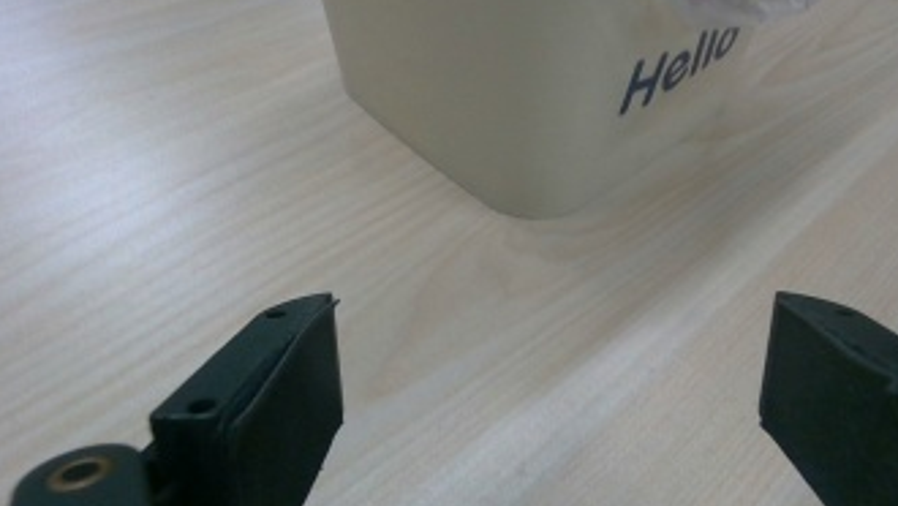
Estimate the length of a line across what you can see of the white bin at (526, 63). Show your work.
Actual size ≈ 16.2 cm
Edges: (346, 89), (722, 89)
Apparent size = 722 - 346 = 376 px
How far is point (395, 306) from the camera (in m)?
0.198
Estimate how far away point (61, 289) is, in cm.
19.6
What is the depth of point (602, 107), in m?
0.193
